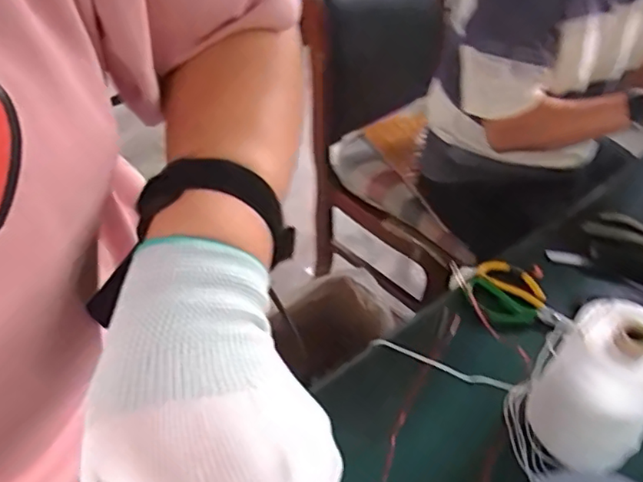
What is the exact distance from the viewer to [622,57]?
1.081 metres

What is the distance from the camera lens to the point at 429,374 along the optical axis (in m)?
0.665

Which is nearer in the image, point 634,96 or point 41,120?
point 41,120

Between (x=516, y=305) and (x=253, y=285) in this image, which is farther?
(x=516, y=305)

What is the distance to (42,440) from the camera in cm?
27.7

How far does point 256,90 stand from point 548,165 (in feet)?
3.112

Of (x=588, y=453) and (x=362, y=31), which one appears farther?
(x=362, y=31)

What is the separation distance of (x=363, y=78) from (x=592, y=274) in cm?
106.0

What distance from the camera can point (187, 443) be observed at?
0.181 m

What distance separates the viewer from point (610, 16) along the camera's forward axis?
3.097 ft

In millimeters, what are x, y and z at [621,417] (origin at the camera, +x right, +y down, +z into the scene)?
(275, 162, 483)

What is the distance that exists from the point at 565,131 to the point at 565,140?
0.064 feet

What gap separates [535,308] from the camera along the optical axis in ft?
2.352

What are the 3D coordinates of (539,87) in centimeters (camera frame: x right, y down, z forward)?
(36.1, -25.4, 89.1)

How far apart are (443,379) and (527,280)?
0.674 ft

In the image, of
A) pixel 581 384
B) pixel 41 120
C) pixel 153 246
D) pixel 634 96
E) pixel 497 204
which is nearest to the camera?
pixel 41 120

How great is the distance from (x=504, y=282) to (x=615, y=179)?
383mm

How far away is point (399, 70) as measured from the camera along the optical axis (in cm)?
155.0

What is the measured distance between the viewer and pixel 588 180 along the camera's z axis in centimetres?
129.1

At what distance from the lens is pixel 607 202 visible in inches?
36.68

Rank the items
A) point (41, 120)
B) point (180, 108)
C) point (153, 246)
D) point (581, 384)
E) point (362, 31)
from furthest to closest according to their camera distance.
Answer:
point (362, 31) → point (581, 384) → point (180, 108) → point (153, 246) → point (41, 120)

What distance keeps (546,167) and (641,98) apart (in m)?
0.259

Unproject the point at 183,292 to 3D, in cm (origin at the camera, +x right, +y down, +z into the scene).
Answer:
(-5.4, 2.0, 22.7)
